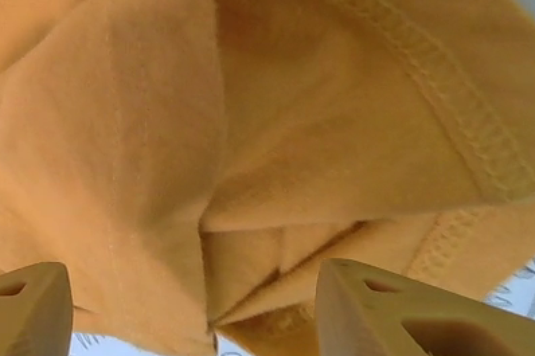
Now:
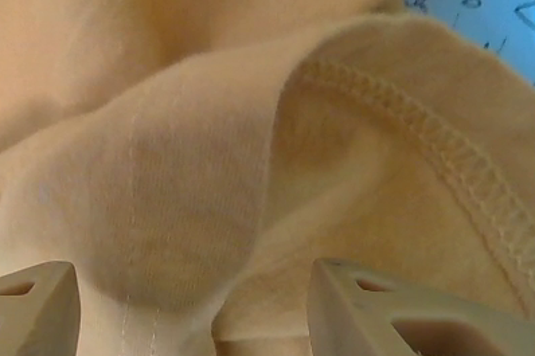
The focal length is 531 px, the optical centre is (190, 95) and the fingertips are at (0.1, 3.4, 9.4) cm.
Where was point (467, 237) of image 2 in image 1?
[429, 127]
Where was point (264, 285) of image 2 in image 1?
[242, 182]
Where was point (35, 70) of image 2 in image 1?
out of view
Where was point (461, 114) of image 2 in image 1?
[420, 8]
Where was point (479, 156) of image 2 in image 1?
[440, 51]
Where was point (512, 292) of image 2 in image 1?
[469, 175]
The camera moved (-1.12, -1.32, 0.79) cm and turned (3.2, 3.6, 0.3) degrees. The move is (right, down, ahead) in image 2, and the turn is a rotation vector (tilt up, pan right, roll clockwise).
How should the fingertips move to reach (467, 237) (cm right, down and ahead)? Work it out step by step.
Match in image 1: (429, 127)
Lens distortion: small
With the camera's turn undone = (429, 127) rotated by (-3.2, -3.6, -0.3) degrees = (391, 155)
Shift in y = 155 - 237 = -82 px
Pixels from centre = 155 - 95 = 60 px
Depth = (focal length · move down - pixels from centre · move ahead) / shift = (531 · (-1.32) - 60 · 0.79) / (-82) = (-700.92 - 47.4) / (-82) = -748.32 / (-82) = 9.1 cm
Right of the camera = (x - centre x) · depth / focal length = (467 - 190) · 9.1 / 531 = 4.7 cm
Down from the camera = (y - centre y) · depth / focal length = (237 - 95) · 9.1 / 531 = 2.4 cm
From the fingertips = (right, down, depth) - fingertips = (4.7, 2.4, 9.1) - (0.1, 3.4, 9.4) = (4.6, -1.0, -0.3) cm
Between the fingers? maybe
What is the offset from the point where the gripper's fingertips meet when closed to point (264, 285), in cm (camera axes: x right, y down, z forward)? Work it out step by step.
Match in image 1: (242, 182)
Lens distortion: small
With the camera's turn undone = (242, 182) rotated by (-3.2, -3.6, -0.3) degrees = (209, 212)
Shift in y = 212 - 285 = -73 px
Pixels from centre = 212 - 95 = 117 px
Depth = (focal length · move down - pixels from centre · move ahead) / shift = (531 · (-1.32) - 117 · 0.79) / (-73) = (-700.92 - 92.43) / (-73) = -793.35 / (-73) = 10.9 cm
Right of the camera = (x - centre x) · depth / focal length = (264 - 190) · 10.9 / 531 = 1.5 cm
Down from the camera = (y - centre y) · depth / focal length = (285 - 95) · 10.9 / 531 = 3.9 cm
From the fingertips = (right, down, depth) - fingertips = (1.5, 3.9, 10.9) - (0.1, 3.4, 9.4) = (1.4, 0.5, 1.5) cm
Between the fingers? maybe
